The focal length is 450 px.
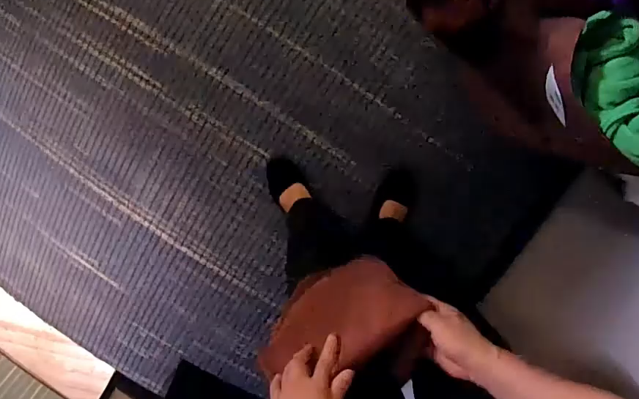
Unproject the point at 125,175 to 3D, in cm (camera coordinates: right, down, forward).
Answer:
(-49.2, -5.9, 107.1)

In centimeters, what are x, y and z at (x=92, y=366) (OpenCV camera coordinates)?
(-73.7, 54.6, 125.9)

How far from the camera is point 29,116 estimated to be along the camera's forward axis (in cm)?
102.8

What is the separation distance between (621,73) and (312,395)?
17.48 inches

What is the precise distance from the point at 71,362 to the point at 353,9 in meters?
1.358

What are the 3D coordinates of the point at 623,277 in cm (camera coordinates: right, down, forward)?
(65.1, 17.5, 80.0)

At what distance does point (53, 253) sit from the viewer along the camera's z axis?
3.728ft

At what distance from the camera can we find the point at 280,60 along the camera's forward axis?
0.972 metres

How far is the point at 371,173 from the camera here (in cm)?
103.6

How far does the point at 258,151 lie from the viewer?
1036 millimetres

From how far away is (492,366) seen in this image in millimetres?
411

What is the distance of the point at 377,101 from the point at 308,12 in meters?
0.255

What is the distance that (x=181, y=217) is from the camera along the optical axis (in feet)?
3.565

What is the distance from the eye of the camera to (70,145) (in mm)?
1057

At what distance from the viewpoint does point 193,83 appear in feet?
3.247
